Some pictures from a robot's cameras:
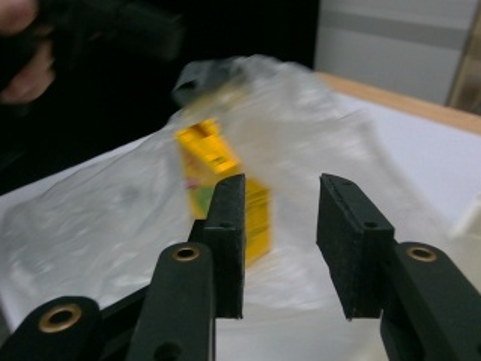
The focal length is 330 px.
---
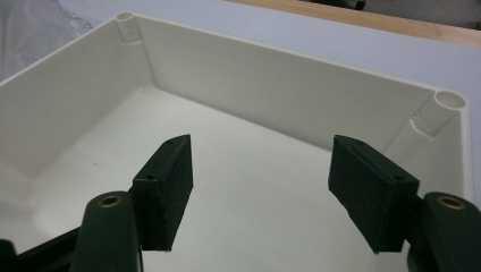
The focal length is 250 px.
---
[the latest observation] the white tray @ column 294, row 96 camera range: 21.0 centimetres.
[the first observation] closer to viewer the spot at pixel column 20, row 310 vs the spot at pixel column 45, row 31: The spot at pixel column 45, row 31.
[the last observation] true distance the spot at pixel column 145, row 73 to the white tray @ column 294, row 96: 17.2 centimetres.
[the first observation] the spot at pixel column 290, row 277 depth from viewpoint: 25.9 centimetres.
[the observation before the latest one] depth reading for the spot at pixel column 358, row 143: 40.2 centimetres.
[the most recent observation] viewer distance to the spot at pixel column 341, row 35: 34.7 centimetres.
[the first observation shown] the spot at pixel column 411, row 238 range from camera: 27.7 centimetres.
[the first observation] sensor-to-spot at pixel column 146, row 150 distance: 42.2 centimetres.
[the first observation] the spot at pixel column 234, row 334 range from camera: 22.6 centimetres.
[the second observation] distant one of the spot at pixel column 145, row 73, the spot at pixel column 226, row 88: The spot at pixel column 145, row 73.
